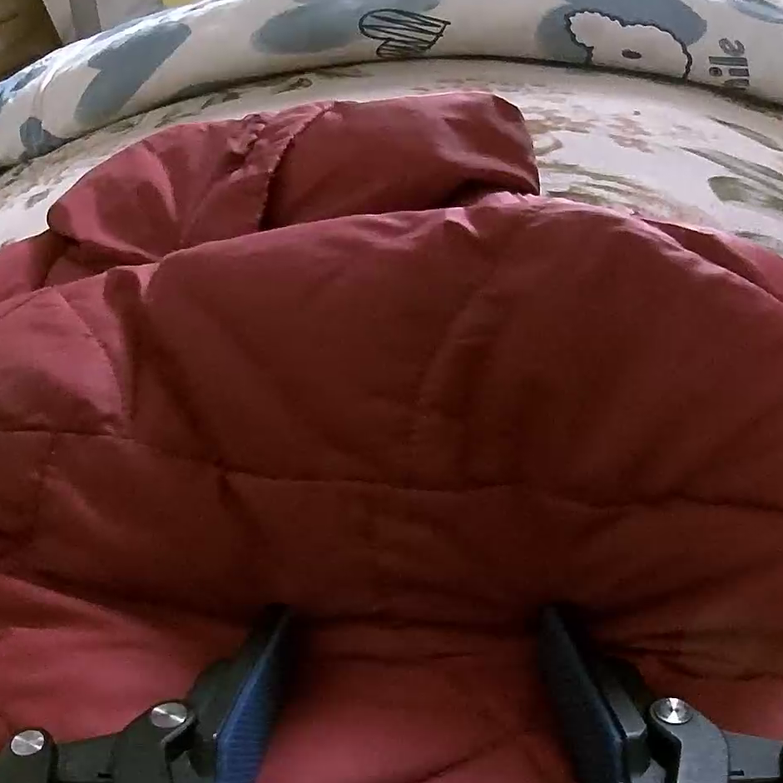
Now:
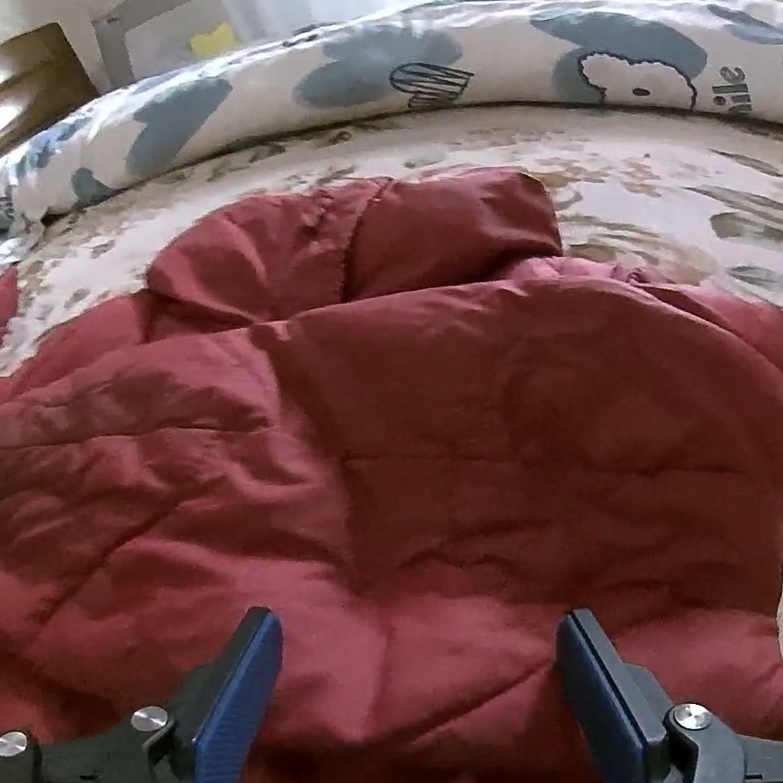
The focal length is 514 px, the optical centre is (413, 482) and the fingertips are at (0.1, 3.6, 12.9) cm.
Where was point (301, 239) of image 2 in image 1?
[225, 167]
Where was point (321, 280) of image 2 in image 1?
[238, 211]
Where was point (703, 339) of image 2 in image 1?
[728, 290]
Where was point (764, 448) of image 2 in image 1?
out of view
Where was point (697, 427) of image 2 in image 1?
[714, 410]
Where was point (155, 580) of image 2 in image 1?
[6, 616]
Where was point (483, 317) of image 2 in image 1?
[416, 262]
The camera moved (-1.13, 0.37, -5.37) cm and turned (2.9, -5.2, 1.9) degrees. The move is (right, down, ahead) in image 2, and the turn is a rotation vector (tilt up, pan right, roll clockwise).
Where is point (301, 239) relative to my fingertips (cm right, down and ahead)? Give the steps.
In image 1: (225, 167)
Lens distortion: too large to triangulate
Estimated depth ≈ 26.2 cm
Right of the camera ≈ -6.3 cm
Down from the camera ≈ -13.7 cm
Offset = (right, down, depth) − fingertips = (-6.3, -13.7, 26.2) − (0.1, 3.6, 12.9) = (-6.4, -17.3, 13.3) cm
If I closed now, would that point be between the fingertips? no
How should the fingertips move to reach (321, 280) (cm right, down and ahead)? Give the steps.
In image 1: (238, 211)
Lens distortion: too large to triangulate
Estimated depth ≈ 24.4 cm
Right of the camera ≈ -4.7 cm
Down from the camera ≈ -10.2 cm
Offset = (right, down, depth) − fingertips = (-4.7, -10.2, 24.4) − (0.1, 3.6, 12.9) = (-4.8, -13.8, 11.5) cm
If I closed now, would that point be between the fingertips? no
